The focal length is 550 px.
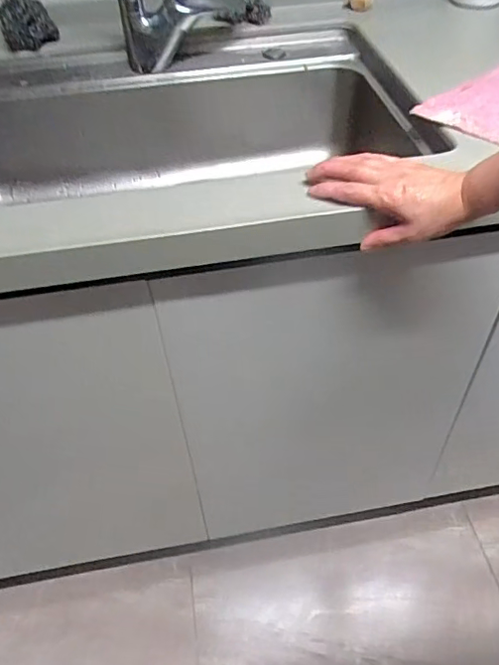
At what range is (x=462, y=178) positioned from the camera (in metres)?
0.506

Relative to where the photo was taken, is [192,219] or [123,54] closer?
[192,219]

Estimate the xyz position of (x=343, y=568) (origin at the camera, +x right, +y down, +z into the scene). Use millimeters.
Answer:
(188, 469, 1105)

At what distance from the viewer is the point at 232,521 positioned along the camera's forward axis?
102.5 centimetres

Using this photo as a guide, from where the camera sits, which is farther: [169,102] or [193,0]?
[169,102]

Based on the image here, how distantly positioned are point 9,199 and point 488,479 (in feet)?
3.273

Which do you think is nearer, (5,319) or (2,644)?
(5,319)

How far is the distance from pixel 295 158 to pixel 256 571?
2.594ft

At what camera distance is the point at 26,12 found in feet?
2.590

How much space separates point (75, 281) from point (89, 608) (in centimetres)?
78.6

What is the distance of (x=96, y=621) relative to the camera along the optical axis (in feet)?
3.412

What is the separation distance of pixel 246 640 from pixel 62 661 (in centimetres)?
32.8

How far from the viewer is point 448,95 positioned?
670mm

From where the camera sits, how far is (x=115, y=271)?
1.747ft

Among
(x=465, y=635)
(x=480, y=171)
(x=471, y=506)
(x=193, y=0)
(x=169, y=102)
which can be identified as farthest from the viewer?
(x=471, y=506)

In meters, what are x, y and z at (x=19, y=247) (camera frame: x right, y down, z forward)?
(-0.208, -0.077, 0.501)

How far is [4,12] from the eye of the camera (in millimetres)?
782

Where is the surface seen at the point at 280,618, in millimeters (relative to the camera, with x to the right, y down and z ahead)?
(58, 537, 1045)

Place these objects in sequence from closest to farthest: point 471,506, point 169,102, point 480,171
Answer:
point 480,171 → point 169,102 → point 471,506

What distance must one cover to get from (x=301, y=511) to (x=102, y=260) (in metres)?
0.703

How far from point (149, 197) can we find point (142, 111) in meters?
0.395

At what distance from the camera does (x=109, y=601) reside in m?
1.069

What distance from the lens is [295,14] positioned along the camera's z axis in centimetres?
87.9
